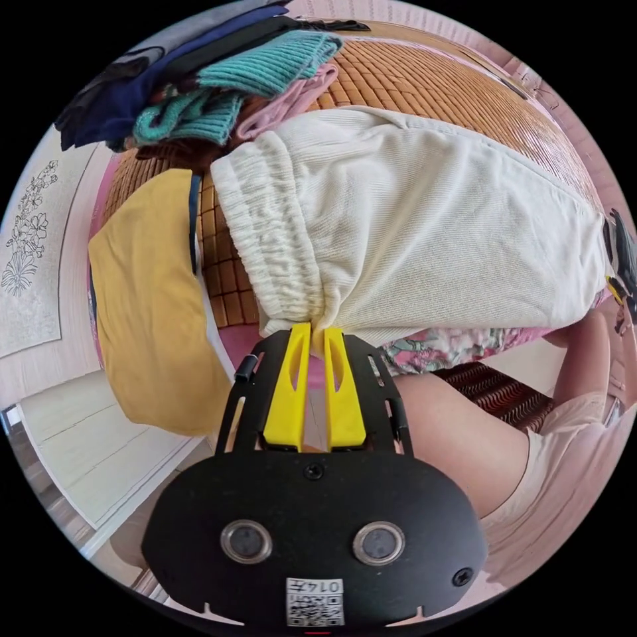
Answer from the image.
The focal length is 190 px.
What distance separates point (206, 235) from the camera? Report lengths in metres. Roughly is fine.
0.18
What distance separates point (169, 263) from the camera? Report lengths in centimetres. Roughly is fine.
12
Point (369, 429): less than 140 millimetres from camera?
Yes.
